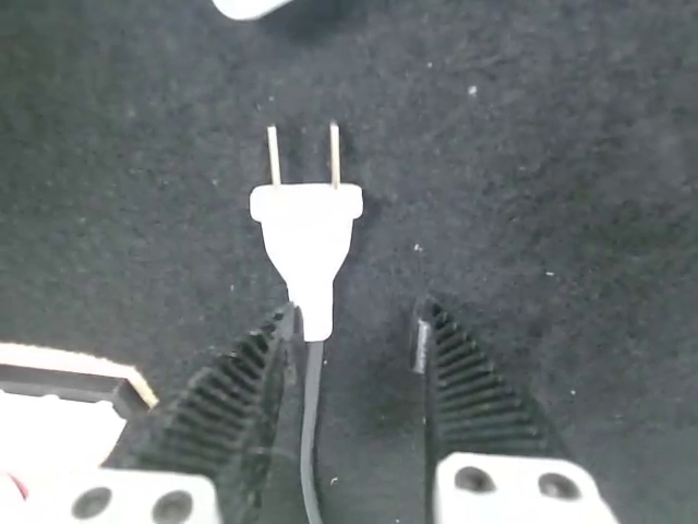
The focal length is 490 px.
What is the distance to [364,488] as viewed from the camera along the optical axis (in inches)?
6.27

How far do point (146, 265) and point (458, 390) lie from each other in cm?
8.1

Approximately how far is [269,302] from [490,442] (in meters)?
0.065

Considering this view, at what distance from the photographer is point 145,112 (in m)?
0.108

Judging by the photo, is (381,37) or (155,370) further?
(155,370)

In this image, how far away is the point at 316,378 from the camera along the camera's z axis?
0.448 feet

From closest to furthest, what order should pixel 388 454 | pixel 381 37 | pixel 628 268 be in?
1. pixel 381 37
2. pixel 628 268
3. pixel 388 454

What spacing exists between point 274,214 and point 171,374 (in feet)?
0.214

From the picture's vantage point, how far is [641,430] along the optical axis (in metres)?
0.149

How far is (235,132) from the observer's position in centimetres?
11.0

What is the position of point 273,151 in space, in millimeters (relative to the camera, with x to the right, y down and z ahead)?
(-15, -23, 107)

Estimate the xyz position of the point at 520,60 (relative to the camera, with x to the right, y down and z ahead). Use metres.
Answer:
(0.037, -0.040, 0.103)

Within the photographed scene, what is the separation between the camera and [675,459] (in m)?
0.154

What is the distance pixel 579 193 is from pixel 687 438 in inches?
3.64

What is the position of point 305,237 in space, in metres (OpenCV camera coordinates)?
(-0.008, -0.004, 0.105)

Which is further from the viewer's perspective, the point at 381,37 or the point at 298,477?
the point at 298,477

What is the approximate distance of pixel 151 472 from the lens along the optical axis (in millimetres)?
76

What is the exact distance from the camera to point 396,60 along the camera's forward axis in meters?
0.103

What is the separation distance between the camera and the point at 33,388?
0.140 metres

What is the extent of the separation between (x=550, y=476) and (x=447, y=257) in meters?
0.058

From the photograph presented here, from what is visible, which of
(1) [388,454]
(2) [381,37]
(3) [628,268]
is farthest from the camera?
(1) [388,454]

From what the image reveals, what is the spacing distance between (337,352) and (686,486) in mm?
126

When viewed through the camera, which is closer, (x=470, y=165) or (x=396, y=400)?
(x=470, y=165)
